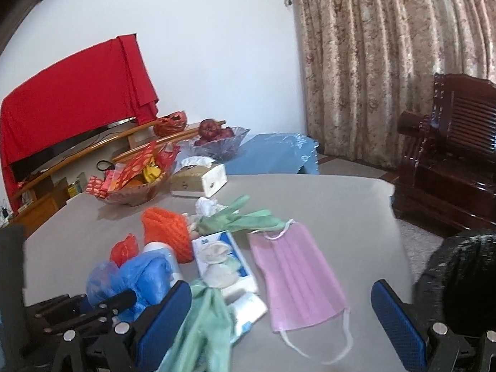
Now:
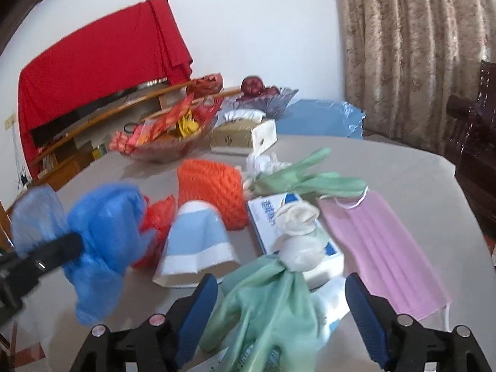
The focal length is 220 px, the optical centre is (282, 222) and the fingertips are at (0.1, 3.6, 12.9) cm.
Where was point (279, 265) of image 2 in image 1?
[203, 284]
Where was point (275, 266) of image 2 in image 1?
[201, 285]
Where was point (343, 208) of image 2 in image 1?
[269, 239]
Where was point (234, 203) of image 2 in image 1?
[182, 242]
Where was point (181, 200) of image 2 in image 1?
[145, 241]
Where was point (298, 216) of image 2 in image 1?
[216, 250]
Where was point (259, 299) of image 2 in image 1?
[193, 308]
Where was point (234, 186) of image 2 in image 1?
[181, 230]
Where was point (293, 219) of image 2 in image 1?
[212, 253]
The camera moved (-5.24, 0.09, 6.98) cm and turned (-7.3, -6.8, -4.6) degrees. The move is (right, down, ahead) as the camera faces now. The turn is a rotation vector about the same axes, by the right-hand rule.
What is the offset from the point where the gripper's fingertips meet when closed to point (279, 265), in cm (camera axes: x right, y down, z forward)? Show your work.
Match in image 1: (203, 284)
Lens distortion: too large to triangulate
Estimated depth ≈ 13.8 cm
Right of the camera = (x - centre x) · depth / focal length = (279 - 282) · 13.8 / 220 = -0.2 cm
Down from the camera = (y - centre y) · depth / focal length = (265 - 222) · 13.8 / 220 = 2.7 cm
Offset = (right, down, depth) - fingertips = (-0.2, 2.7, 13.8) - (0.1, 3.6, 12.9) = (-0.3, -0.9, 0.9) cm
Would the fingertips close on that exact spot? maybe
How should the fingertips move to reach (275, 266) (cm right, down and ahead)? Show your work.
Match in image 1: (201, 285)
Lens distortion: too large to triangulate
Estimated depth ≈ 13.7 cm
Right of the camera = (x - centre x) · depth / focal length = (275 - 282) · 13.7 / 220 = -0.4 cm
Down from the camera = (y - centre y) · depth / focal length = (266 - 222) · 13.7 / 220 = 2.7 cm
Offset = (right, down, depth) - fingertips = (-0.4, 2.7, 13.7) - (0.1, 3.6, 12.9) = (-0.5, -0.9, 0.8) cm
Would the fingertips close on that exact spot? maybe
